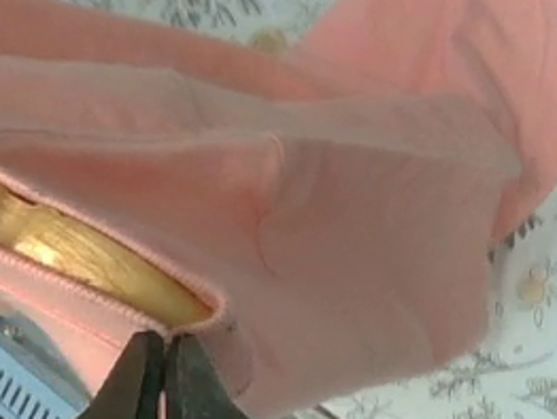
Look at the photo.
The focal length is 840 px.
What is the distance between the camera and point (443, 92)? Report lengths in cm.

48.7 centimetres

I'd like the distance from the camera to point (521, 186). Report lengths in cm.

45.3 centimetres

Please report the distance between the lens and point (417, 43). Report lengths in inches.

19.8 inches

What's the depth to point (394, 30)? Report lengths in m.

0.510 metres

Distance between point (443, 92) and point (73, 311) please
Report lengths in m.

0.370 metres

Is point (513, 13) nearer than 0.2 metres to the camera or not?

nope

